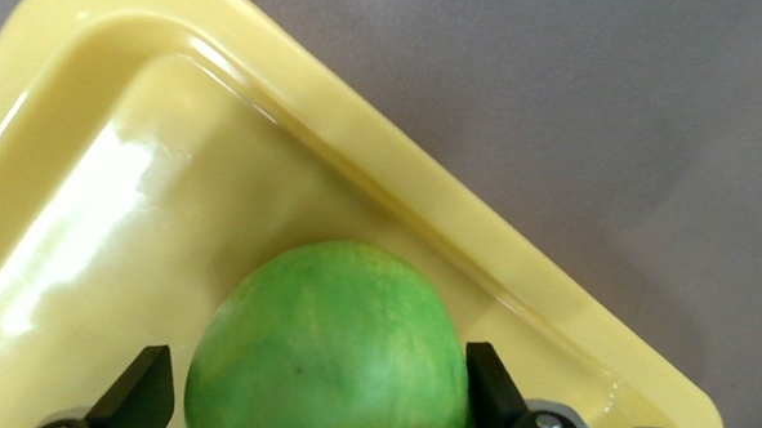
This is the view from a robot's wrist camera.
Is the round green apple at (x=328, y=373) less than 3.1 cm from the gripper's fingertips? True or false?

false

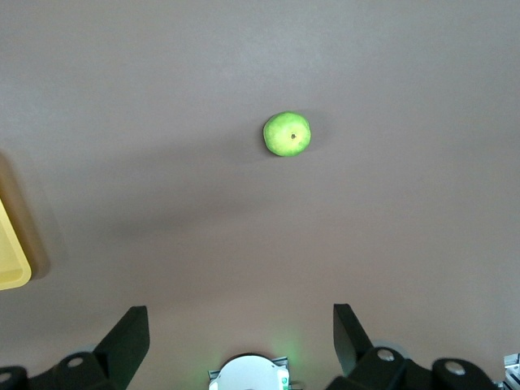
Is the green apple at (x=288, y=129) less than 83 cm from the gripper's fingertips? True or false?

true

